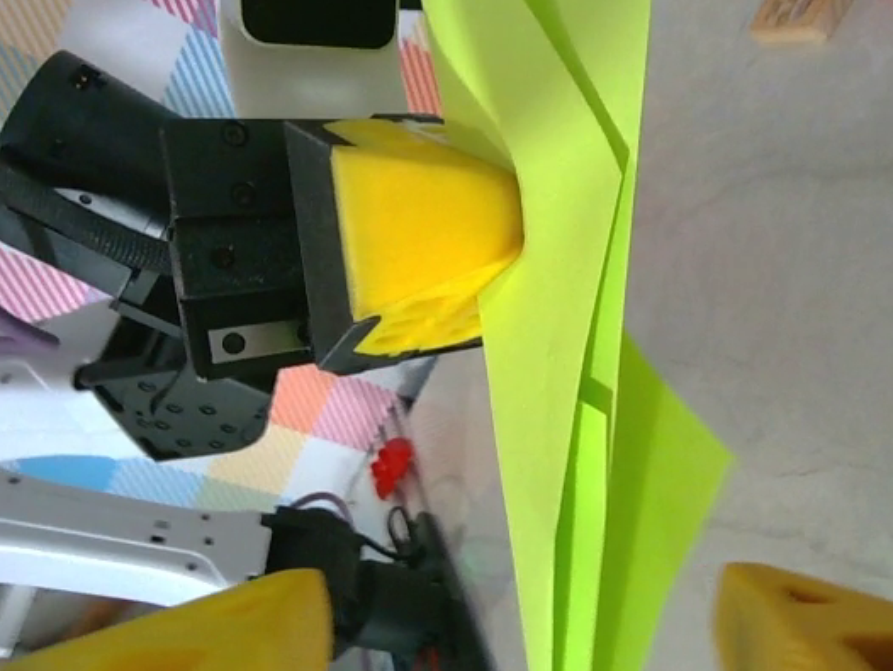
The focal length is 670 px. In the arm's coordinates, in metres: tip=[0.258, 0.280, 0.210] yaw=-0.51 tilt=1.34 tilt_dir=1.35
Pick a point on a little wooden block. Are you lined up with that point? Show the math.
Little wooden block: at (797, 14)
Spot straight below the gripper: right of the picture
Gap right in the picture ~ 0.057 m (measured parallel to the ground, though from here the point appears left of the landing spot)
Gap up in the picture ~ 0.372 m
Picture right, in the arm's axes = (cos(yaw), sin(yaw)) = (cos(-0.51), sin(-0.51)) = (0.873, -0.488)
Picture up, in the arm's axes = (-sin(yaw), cos(yaw)) = (0.488, 0.873)
Move = gap right * picture right + gap up * picture up = 0.057 * (0.873, -0.488) + 0.372 * (0.488, 0.873) = (0.231, 0.297) m
Target = tip + move = (0.258, 0.280) + (0.231, 0.297) = (0.489, 0.577) m
Distance to move = sqrt(0.231**2 + 0.297**2) = 0.376 m
Lined up (within 0.02 m)? 0.376 >= 0.02, so no
